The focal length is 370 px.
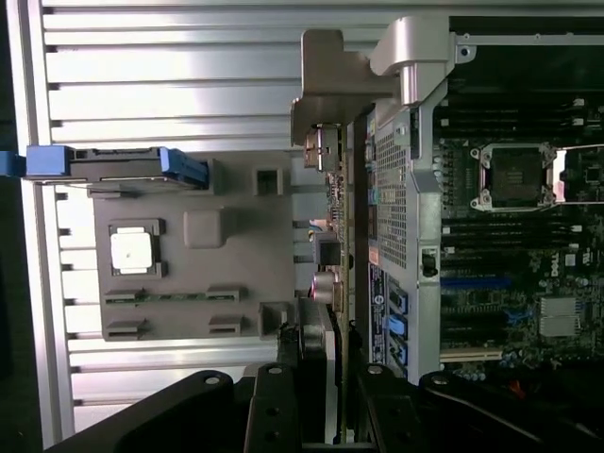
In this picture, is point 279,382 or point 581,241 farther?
point 581,241

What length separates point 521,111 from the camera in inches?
15.87

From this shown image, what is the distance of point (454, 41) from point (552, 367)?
38.0 cm

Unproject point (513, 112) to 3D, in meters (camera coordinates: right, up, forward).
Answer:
(0.233, 0.129, 0.403)

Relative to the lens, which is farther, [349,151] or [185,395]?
[349,151]

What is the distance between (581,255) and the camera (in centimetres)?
41.9

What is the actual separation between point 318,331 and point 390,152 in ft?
0.753

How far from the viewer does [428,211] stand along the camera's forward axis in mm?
257

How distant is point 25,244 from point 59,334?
109mm

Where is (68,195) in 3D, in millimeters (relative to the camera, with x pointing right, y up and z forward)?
(-261, 39, 414)

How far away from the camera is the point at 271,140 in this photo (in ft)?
1.367

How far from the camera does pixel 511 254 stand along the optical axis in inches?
16.33

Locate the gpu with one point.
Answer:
(337, 217)

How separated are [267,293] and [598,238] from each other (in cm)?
38.3

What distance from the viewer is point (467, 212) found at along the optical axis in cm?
41.0

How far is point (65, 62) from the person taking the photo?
1.325ft

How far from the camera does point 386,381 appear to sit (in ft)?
0.331

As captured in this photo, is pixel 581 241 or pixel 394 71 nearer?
pixel 394 71
